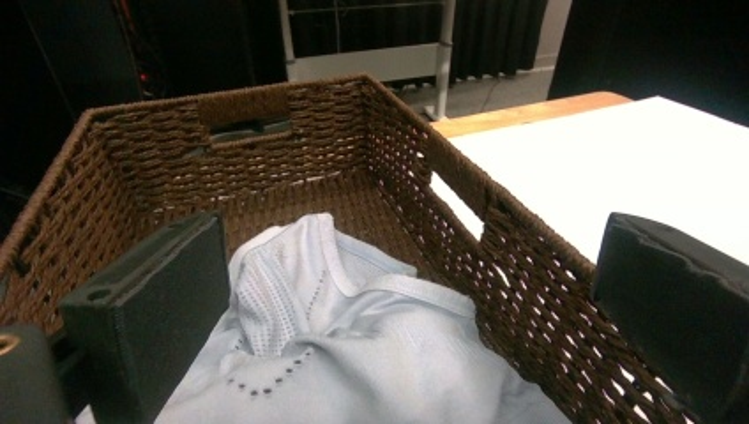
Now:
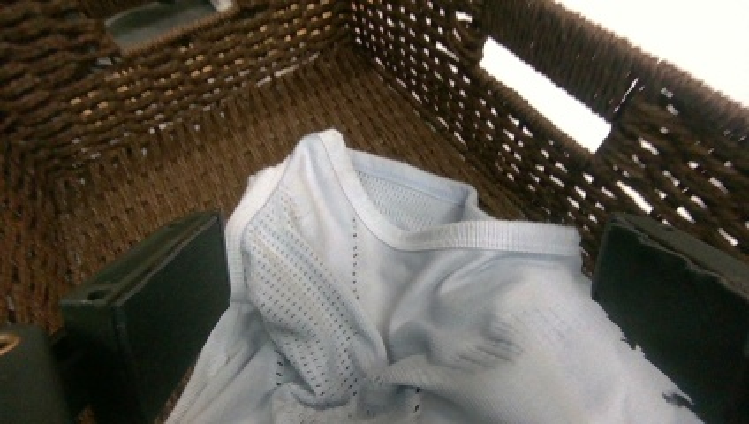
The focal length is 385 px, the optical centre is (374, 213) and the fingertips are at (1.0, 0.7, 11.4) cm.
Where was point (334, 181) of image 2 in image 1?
[318, 244]
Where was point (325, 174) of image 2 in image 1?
[314, 239]
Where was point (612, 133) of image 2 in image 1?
[484, 229]
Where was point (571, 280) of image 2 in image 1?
[454, 326]
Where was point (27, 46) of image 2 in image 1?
[161, 134]
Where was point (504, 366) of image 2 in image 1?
[368, 340]
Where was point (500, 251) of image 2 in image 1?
[405, 296]
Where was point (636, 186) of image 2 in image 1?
[500, 266]
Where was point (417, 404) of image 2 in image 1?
[309, 352]
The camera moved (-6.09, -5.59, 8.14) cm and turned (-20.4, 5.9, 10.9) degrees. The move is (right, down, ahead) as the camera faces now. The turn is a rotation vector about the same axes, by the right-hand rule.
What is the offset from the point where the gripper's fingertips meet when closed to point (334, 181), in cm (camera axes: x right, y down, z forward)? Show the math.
Same point in image 1: (318, 244)
Lens distortion: small
With the camera's turn undone = (318, 244) rotated by (20.4, -5.9, -10.9) degrees = (268, 119)
Disparity in x = 268 − 334 = -66 px
Pixels from centre = 268 − 374 = -106 px
Depth = (focal length × move right − pixels from centre × move ahead) / disparity = (385 × (-6.09) − (-106) × 8.14) / (-66) = (-2344.65 − (-862.84)) / (-66) = -1481.81 / (-66) = 22.5 cm
Right of the camera = (x − centre x) × depth / focal length = (334 − 374) × 22.5 / 385 = -2.3 cm
Down from the camera = (y − centre y) × depth / focal length = (181 − 213) × 22.5 / 385 = -1.9 cm
From the fingertips = (right, down, depth) − fingertips = (-2.3, -1.9, 22.5) − (1.0, 0.7, 11.4) = (-3.3, -2.6, 11.1) cm
Would the fingertips close on that exact spot? no
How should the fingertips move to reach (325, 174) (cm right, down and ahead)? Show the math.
Same point in image 1: (314, 239)
Lens distortion: small
With the camera's turn undone = (314, 239) rotated by (20.4, -5.9, -10.9) degrees = (262, 114)
Disparity in x = 262 − 325 = -63 px
Pixels from centre = 262 − 374 = -112 px
Depth = (focal length × move right − pixels from centre × move ahead) / disparity = (385 × (-6.09) − (-112) × 8.14) / (-63) = (-2344.65 − (-911.68)) / (-63) = -1432.97 / (-63) = 22.7 cm
Right of the camera = (x − centre x) × depth / focal length = (325 − 374) × 22.7 / 385 = -2.9 cm
Down from the camera = (y − centre y) × depth / focal length = (174 − 213) × 22.7 / 385 = -2.3 cm
From the fingertips = (right, down, depth) − fingertips = (-2.9, -2.3, 22.7) − (1.0, 0.7, 11.4) = (-3.9, -3.0, 11.3) cm
Would the fingertips close on that exact spot? no
